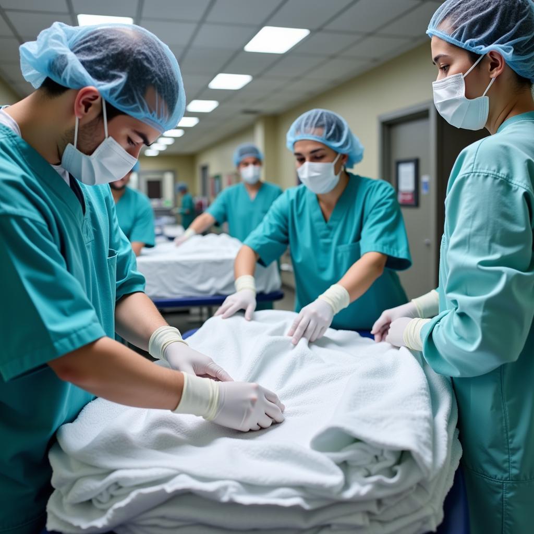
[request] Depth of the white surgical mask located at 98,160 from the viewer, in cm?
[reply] 131.2 centimeters.
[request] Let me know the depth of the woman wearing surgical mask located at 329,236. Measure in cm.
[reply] 226.0 centimeters.
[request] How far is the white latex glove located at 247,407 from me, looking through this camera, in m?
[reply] 1.237 meters.
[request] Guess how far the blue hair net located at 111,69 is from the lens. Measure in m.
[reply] 1.252 meters.
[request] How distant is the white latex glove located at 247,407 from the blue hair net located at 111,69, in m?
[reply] 0.601 meters.
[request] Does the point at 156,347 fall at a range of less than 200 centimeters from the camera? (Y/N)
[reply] Y.
